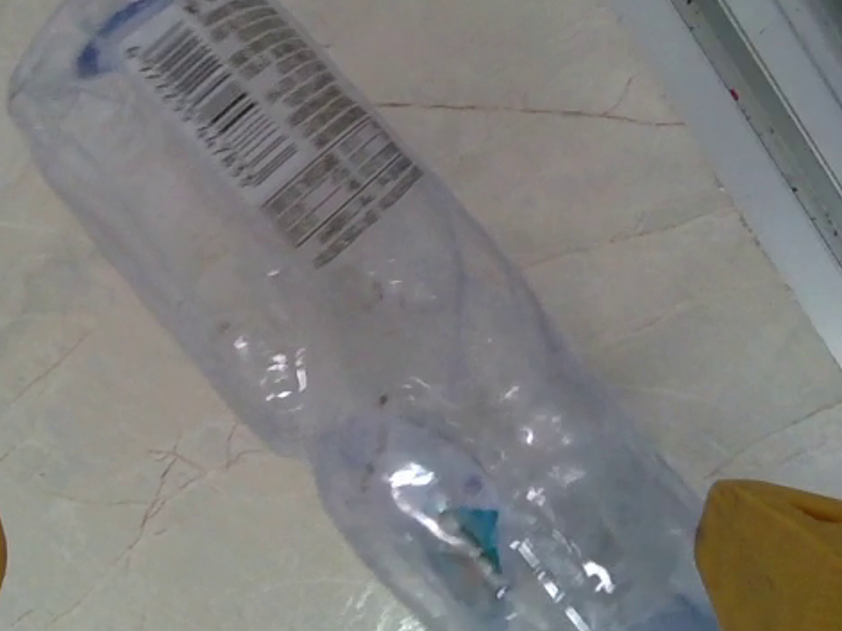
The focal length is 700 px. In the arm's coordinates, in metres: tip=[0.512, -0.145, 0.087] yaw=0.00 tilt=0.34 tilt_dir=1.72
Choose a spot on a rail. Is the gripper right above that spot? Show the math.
Rail: at (774, 43)
Spot straight below the gripper: (362, 374)
Error right in the image ≈ 0.086 m
Error up in the image ≈ 0.072 m
Image right, in the arm's axes = (cos(yaw), sin(yaw)) = (cos(0.00), sin(0.00)) = (1.000, 0.000)
Image up, in the arm's axes = (-sin(yaw), cos(yaw)) = (0.000, 1.000)
Move = error right × image right + error up × image up = 0.086 × (1.000, 0.000) + 0.072 × (0.000, 1.000) = (0.086, 0.072) m
New position = tip + move = (0.512, -0.145) + (0.086, 0.072) = (0.598, -0.073) m
Length of the move = √(0.086² + 0.072²) = 0.112 m
Lined up (within 0.02 m)? 0.112 ≥ 0.02, so no
